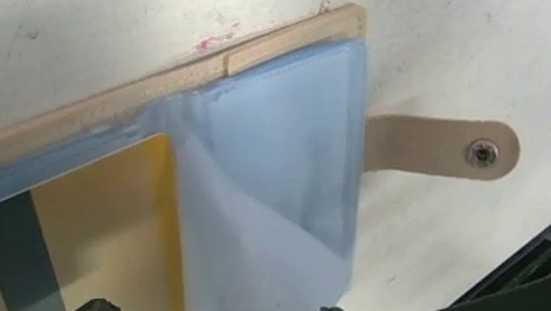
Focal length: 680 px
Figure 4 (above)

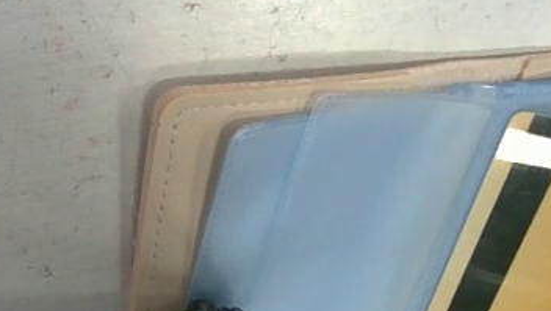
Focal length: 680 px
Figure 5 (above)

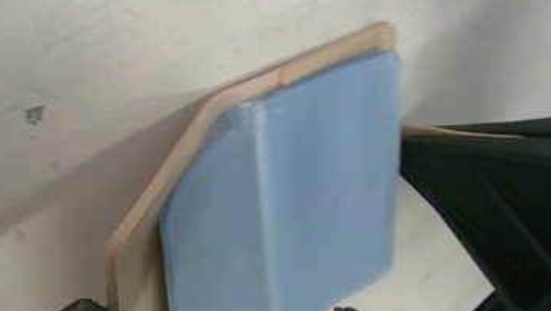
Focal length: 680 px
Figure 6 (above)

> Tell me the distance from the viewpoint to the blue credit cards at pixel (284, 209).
Roughly 0.226 metres.
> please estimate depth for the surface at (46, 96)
Roughly 0.164 metres.
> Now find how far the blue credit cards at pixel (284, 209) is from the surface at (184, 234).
Roughly 0.043 metres.
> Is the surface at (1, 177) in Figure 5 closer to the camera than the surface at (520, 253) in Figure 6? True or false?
True.
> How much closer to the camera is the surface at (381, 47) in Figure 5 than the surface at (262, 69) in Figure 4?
0.041 metres.
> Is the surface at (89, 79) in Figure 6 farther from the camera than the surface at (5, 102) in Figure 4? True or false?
True.
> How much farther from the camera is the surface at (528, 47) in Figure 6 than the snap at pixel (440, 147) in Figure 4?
0.097 metres.
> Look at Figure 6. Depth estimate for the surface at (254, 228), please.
Roughly 0.219 metres.
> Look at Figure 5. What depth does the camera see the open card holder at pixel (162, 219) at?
Roughly 0.131 metres.
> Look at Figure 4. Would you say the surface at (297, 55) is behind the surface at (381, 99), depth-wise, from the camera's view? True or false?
False.
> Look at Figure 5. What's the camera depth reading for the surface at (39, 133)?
Roughly 0.110 metres.
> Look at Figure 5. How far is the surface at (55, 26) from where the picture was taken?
Roughly 0.104 metres.
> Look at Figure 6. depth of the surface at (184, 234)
Roughly 0.195 metres.
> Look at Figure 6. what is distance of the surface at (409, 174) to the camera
Roughly 0.262 metres.
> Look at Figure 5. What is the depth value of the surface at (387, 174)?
Roughly 0.160 metres.
